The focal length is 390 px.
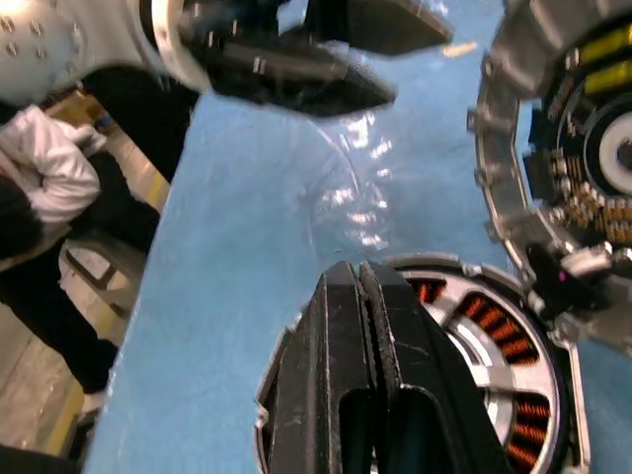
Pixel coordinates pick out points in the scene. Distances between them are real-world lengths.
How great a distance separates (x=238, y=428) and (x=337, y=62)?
155 mm

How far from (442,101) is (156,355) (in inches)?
9.74

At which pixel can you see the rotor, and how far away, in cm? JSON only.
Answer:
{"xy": [485, 347], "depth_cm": 12.0}

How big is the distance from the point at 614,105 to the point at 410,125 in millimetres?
187

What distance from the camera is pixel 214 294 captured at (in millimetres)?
235

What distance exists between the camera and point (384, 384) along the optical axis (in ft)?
0.20

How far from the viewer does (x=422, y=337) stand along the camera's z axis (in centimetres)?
6.7

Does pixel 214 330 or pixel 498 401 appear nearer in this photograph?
pixel 498 401

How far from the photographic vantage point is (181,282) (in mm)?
258

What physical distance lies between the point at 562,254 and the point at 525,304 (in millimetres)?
23

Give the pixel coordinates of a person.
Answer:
[39,189]

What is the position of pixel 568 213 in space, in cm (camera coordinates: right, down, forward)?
(6.5, -0.6, 9.8)

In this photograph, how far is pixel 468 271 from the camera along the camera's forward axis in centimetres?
13.4

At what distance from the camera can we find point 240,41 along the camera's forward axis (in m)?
0.15

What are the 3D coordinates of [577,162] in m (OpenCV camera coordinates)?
(0.065, -0.019, 0.094)

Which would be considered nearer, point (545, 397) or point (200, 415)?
point (545, 397)

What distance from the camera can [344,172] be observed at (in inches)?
10.29

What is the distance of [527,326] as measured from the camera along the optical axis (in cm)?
11.4

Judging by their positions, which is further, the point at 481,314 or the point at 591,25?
the point at 481,314
